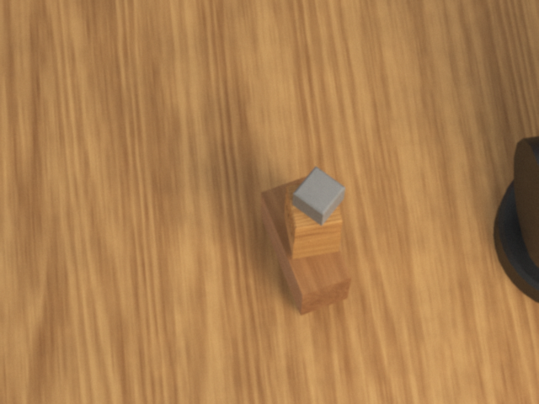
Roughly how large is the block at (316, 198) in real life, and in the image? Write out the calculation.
True size ≈ 3.5 cm
Endpoints: (305, 214), (331, 178)
Size in the image = sqrt((331 - 305)^2 + (214 - 178)^2) = 44 px
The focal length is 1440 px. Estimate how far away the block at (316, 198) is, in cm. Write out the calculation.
Distance from the camera = focal length * true size / size in the image = 1440 * 3.5 / 44 = 114.5 cm
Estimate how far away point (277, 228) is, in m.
1.164
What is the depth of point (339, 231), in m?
1.111
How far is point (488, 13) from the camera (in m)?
1.299
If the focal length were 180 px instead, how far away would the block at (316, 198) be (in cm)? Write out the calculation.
Distance from the camera = focal length * true size / size in the image = 180 * 3.5 / 44 = 14.3 cm
